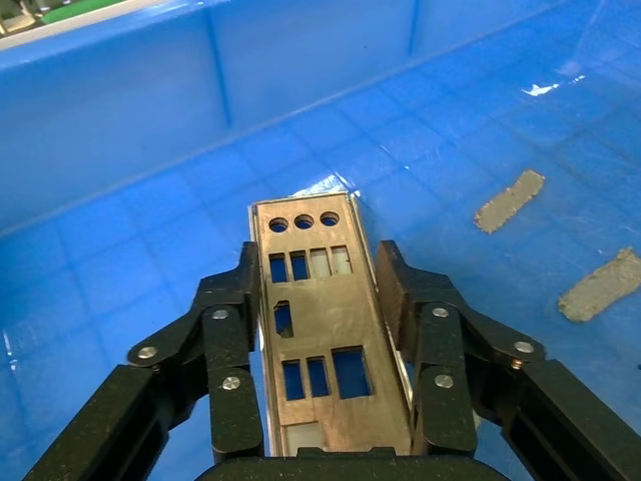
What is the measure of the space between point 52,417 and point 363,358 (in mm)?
116

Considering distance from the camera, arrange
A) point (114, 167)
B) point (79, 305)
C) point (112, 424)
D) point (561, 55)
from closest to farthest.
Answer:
point (112, 424) < point (79, 305) < point (114, 167) < point (561, 55)

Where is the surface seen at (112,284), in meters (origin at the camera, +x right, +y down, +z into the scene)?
(-0.092, 0.019, 0.187)

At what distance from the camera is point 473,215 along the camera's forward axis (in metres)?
0.212

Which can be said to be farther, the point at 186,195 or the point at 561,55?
the point at 561,55

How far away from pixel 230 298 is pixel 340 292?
5.6 centimetres

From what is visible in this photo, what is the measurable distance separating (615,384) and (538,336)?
1.12 inches

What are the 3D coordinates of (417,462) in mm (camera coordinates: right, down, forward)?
(15, 36, 70)

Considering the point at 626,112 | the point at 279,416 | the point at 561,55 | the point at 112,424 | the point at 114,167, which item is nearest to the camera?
the point at 112,424

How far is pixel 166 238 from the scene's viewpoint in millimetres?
202

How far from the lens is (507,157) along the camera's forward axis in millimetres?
236

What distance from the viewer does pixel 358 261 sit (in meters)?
0.180

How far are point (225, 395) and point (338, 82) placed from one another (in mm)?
218

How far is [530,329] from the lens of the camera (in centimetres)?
17.6

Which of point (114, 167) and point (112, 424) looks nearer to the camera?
point (112, 424)

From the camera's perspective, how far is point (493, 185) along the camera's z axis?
0.224 m

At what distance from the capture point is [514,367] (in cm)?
10.4

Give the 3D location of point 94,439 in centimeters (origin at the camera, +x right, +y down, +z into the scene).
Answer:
(-4.2, 3.7, 7.7)

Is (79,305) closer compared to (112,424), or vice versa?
(112,424)

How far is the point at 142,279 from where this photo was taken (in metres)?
0.188

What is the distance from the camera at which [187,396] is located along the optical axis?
0.110 m

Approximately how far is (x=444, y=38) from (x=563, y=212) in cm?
14.7

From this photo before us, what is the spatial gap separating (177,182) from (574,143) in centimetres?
21.3
